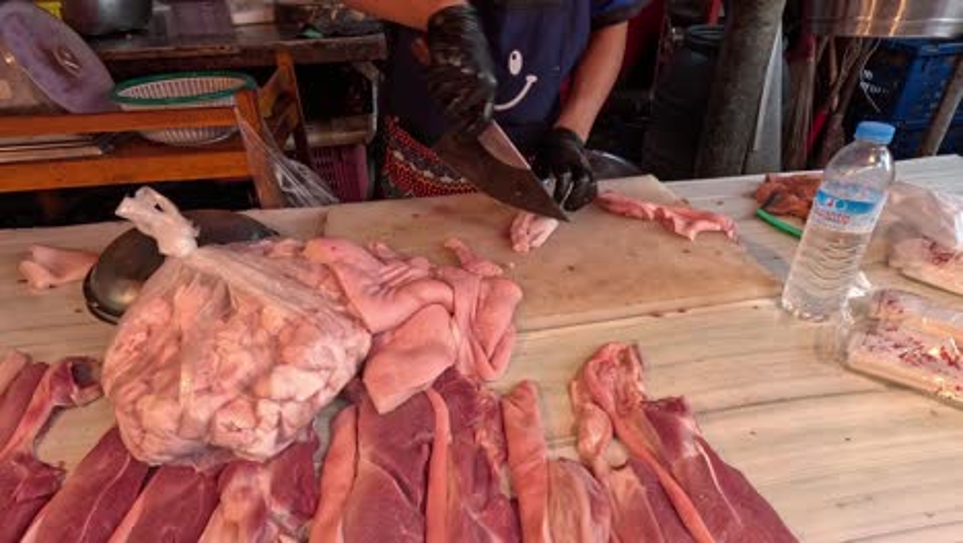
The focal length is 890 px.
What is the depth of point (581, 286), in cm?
104.6
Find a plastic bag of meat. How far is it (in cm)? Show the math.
Pixel: (227, 346)
Endpoints: (116, 414), (334, 278)
Span in the image = sqrt((334 - 116)^2 + (414 - 278)^2) = 257 px
Actual span ≈ 24.2 cm
Distance from the camera = focal length * actual span / span in the image = 890 * 24.2 / 257 = 83.8 cm
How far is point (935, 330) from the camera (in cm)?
94.7
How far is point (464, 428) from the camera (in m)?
0.862
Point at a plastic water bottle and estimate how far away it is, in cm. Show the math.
Pixel: (840, 225)
Endpoints: (803, 317), (881, 124)
Span in the image = sqrt((881 - 803)^2 + (317 - 124)^2) = 208 px
Actual span ≈ 22.9 cm
Distance from the camera = focal length * actual span / span in the image = 890 * 22.9 / 208 = 98.0 cm
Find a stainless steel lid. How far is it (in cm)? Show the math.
Pixel: (147, 260)
Endpoints: (85, 293), (247, 216)
Span in the image = sqrt((247 - 85)^2 + (293 - 216)^2) = 179 px
Actual span ≈ 20.0 cm
Distance from the camera = focal length * actual span / span in the image = 890 * 20.0 / 179 = 99.4 cm
